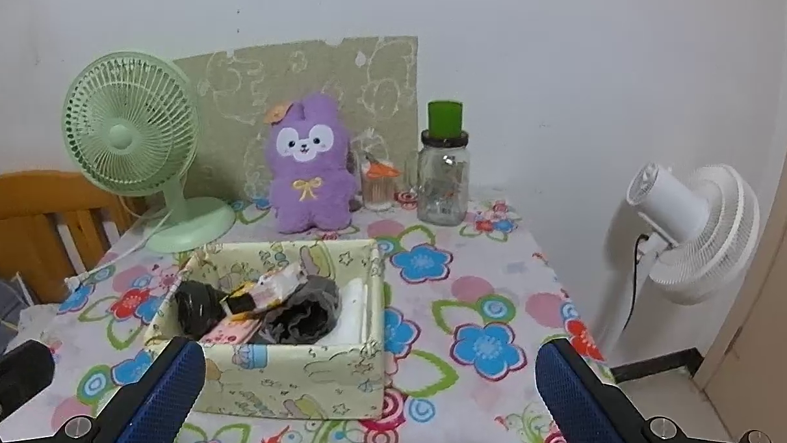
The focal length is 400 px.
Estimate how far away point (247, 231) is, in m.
0.64
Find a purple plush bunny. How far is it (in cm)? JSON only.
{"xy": [312, 185], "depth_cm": 59.7}
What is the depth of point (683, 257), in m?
0.56
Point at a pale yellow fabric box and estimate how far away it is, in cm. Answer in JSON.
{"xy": [276, 382], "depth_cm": 29.0}
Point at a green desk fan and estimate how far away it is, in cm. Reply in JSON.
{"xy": [129, 114], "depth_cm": 44.2}
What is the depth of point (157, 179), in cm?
51.3
